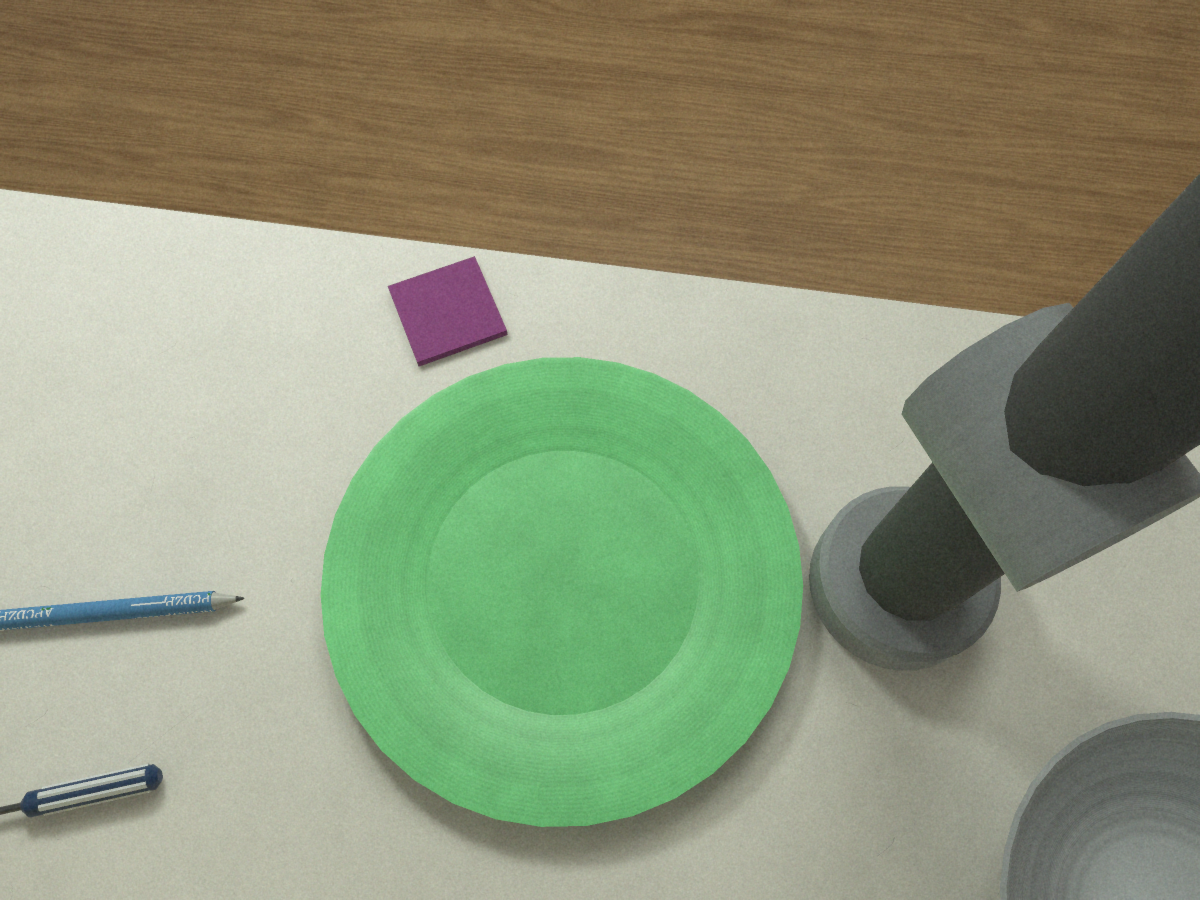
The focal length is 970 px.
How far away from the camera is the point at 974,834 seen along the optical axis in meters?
0.496

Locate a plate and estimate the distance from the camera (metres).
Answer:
[561, 591], 0.539 metres

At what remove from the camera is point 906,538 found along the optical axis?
17.32 inches

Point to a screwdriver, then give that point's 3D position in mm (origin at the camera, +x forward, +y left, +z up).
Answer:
[88, 791], at (489, 257, -172)

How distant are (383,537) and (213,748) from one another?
139 millimetres

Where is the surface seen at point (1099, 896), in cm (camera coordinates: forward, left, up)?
(48.2, -24.8, -22.2)

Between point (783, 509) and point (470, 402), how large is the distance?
191 millimetres

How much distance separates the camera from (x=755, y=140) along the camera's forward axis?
1.489m

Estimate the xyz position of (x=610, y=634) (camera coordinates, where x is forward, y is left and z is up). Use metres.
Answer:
(0.530, -0.006, -0.101)

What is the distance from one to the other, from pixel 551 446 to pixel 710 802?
21.5cm

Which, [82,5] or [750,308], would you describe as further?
[82,5]

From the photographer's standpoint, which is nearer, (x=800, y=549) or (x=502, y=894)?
(x=502, y=894)

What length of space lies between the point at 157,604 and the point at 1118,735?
0.502 m

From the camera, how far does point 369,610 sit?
1.725ft

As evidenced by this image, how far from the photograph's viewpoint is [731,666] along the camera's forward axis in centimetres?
51.6

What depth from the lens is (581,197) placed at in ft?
4.744

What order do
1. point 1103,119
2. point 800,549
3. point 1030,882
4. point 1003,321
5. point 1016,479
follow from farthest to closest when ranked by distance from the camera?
point 1103,119 > point 1003,321 > point 800,549 > point 1030,882 > point 1016,479

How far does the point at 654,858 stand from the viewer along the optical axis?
0.491 meters

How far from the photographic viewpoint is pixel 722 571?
1.771 feet
